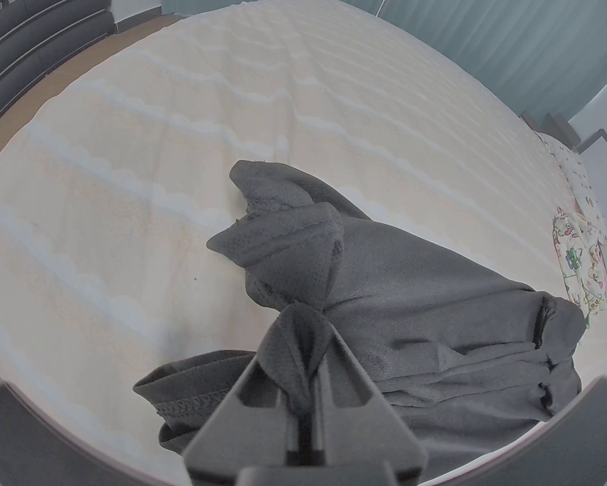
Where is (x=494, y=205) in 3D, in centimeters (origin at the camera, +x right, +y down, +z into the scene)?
(28.6, -4.7, 25.3)

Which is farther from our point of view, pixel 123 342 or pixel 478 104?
pixel 478 104

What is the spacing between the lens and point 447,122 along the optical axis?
304 mm

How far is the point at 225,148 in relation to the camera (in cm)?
15.1

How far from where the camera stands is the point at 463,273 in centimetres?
16.6

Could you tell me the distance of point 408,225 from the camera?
182mm

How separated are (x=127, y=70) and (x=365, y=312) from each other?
335mm

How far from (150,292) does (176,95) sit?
17.8cm

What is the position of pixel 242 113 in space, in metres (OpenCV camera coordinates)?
(-0.056, -0.115, 0.169)

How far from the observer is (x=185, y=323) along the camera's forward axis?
0.348 feet

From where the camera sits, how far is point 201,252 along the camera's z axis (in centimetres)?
12.2

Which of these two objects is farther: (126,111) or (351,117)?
(351,117)

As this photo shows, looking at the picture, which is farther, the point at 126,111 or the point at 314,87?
the point at 314,87

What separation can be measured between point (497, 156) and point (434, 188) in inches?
12.37

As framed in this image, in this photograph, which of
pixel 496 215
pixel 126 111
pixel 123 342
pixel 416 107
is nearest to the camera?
pixel 123 342

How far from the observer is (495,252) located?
0.214 meters

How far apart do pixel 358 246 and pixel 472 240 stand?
0.165 m

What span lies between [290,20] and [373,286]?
1.757 ft

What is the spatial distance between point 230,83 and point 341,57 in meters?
0.232

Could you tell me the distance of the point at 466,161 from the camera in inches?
10.58

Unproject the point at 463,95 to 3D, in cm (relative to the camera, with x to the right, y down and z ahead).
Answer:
(47.0, -40.9, 44.2)

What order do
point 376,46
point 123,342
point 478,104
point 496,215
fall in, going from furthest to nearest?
point 478,104, point 376,46, point 496,215, point 123,342

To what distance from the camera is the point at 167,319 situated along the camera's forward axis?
0.341ft
